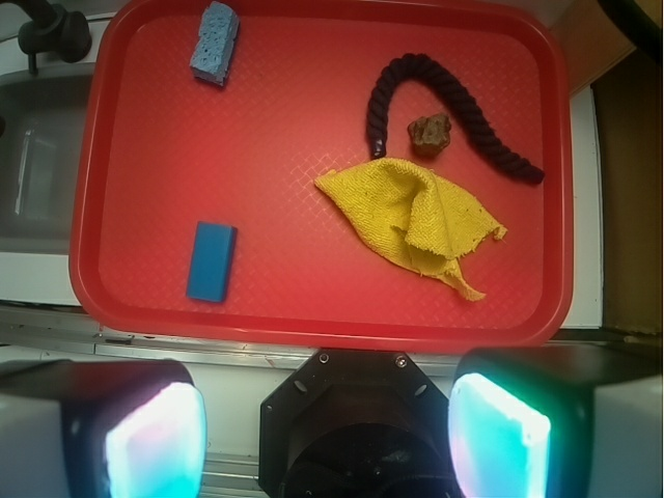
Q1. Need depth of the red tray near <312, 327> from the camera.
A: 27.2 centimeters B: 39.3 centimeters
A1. A

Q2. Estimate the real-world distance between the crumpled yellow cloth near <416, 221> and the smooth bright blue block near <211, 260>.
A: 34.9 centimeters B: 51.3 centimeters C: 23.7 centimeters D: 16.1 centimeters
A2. D

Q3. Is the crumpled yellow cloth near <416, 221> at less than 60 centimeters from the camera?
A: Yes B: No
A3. A

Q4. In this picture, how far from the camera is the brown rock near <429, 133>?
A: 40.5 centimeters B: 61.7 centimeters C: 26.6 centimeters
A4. C

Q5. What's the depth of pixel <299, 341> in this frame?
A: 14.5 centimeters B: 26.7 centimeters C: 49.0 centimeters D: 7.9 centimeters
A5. B

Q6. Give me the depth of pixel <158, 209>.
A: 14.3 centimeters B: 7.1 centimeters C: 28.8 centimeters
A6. C

